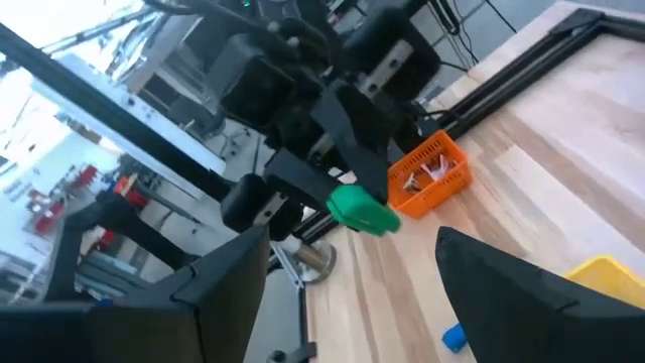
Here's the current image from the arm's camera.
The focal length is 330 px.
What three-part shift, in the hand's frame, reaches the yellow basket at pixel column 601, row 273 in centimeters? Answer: 27.5 centimetres to the right; 14.8 centimetres down; 18.4 centimetres forward.
